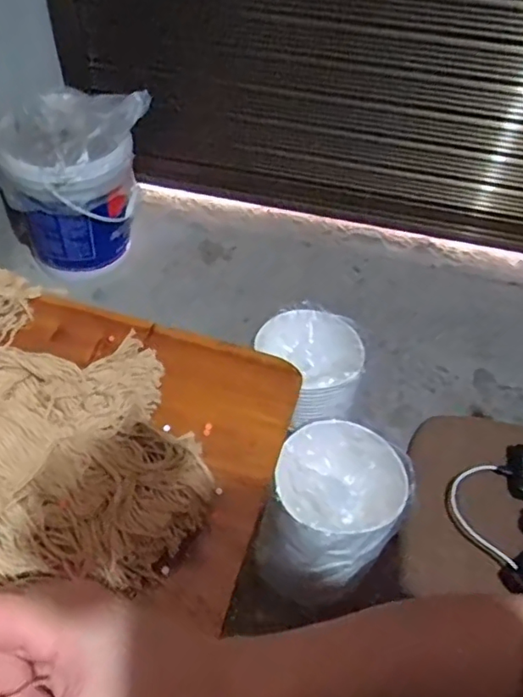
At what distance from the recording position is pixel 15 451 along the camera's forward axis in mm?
390

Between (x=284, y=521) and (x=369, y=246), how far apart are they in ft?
3.664

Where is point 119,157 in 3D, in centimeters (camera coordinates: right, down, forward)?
(-33.3, -44.8, 133.0)

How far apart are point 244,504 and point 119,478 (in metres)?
0.098

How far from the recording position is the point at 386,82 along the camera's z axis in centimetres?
145.9

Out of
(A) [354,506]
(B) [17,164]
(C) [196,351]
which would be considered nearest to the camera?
(C) [196,351]

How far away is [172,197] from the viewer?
177.8 centimetres

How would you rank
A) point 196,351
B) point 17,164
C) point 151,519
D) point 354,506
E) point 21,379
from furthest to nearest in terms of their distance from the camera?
point 17,164 → point 354,506 → point 196,351 → point 21,379 → point 151,519

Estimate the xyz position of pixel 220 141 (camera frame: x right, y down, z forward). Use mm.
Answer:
(-125, -636, 1743)

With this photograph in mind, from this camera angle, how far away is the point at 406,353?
1.427 metres

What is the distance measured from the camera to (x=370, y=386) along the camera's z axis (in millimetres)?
1402

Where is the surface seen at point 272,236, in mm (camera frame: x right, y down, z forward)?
(33, -344, 1763)

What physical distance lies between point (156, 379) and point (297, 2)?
4.150 ft

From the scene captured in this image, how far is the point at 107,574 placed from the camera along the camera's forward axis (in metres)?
0.369

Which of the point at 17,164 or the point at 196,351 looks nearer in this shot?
the point at 196,351

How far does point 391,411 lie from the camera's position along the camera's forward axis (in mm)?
1388

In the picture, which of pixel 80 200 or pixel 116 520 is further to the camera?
pixel 80 200

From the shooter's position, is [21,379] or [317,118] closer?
[21,379]

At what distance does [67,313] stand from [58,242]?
99.0 centimetres

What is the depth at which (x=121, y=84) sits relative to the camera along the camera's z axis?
1.742 m

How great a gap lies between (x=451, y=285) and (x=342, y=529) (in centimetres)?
111.0

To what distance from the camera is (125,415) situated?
16.20 inches

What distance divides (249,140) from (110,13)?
1.685 feet
